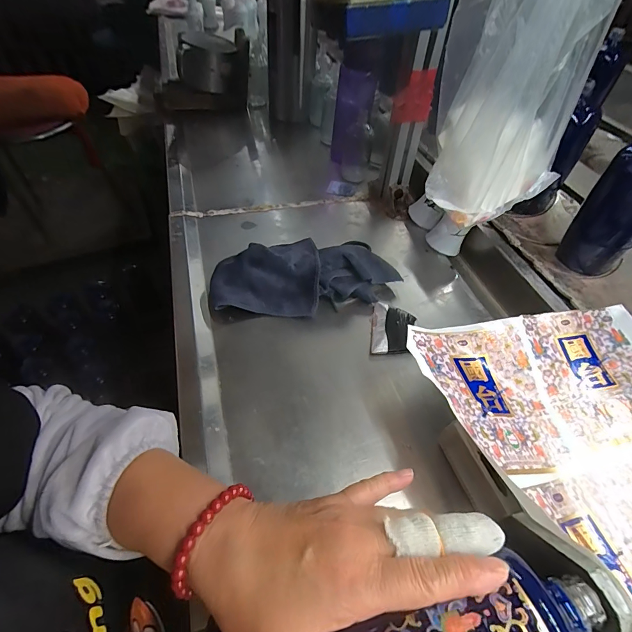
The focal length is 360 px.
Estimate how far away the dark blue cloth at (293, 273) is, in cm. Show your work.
Endpoints: (210, 277), (402, 278)
True span ≈ 26.3 cm
Apparent span = √((402 − 210)² + (278 − 277)²) = 192 px
Distance from the camera = focal length × true span / apparent span = 360 × 26.3 / 192 = 49.3 cm
